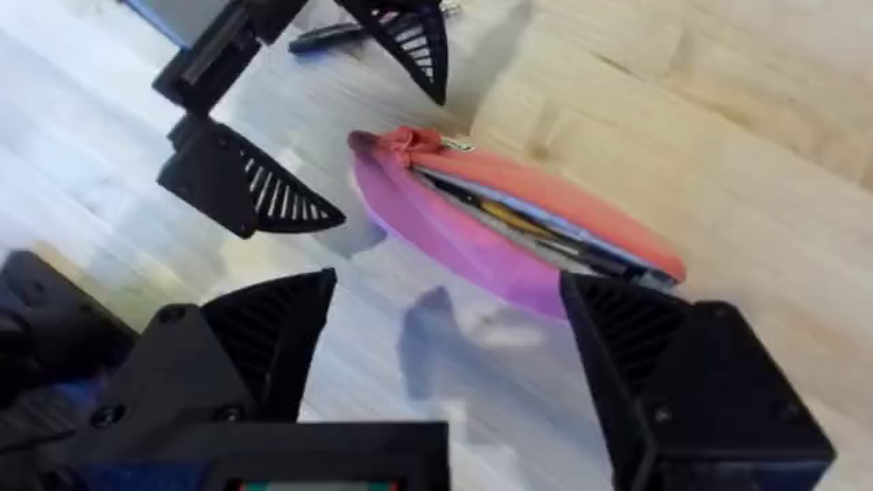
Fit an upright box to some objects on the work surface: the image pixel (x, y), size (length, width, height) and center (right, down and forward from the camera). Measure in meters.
1. pink pencil case: [506, 227]; [0.210, 0.077, 0.097]; [0.041, -0.011, 0.325] m

